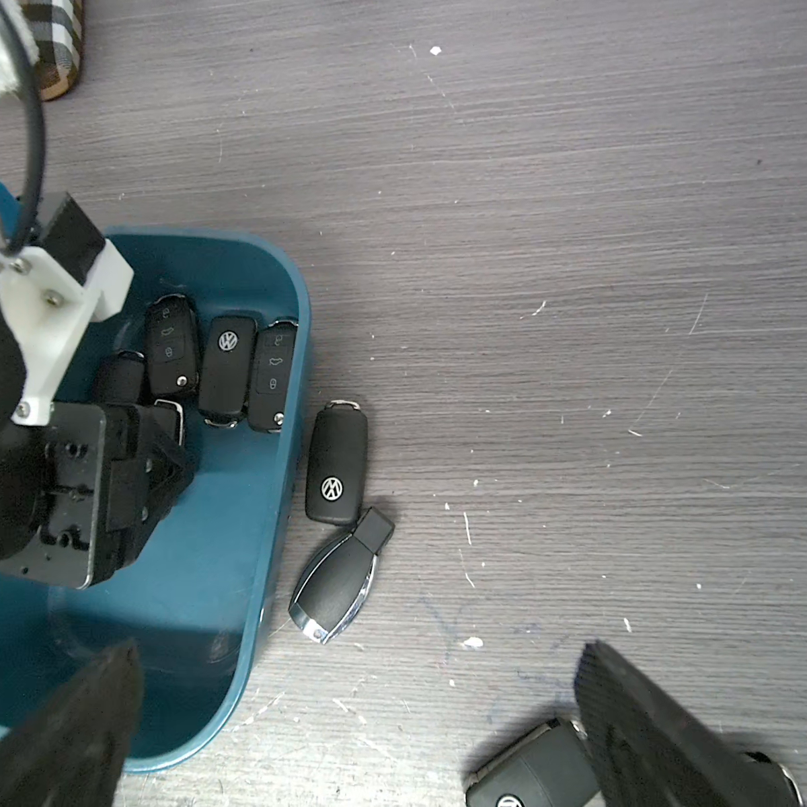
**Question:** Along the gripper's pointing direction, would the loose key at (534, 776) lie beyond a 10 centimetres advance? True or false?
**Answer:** False.

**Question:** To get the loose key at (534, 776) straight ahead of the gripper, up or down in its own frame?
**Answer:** down

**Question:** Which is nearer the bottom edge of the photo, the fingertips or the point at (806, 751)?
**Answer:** The point at (806, 751).

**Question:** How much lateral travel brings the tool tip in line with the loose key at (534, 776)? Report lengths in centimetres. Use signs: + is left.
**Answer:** -7.7

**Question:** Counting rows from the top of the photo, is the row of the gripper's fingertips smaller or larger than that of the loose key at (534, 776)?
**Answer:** Smaller.

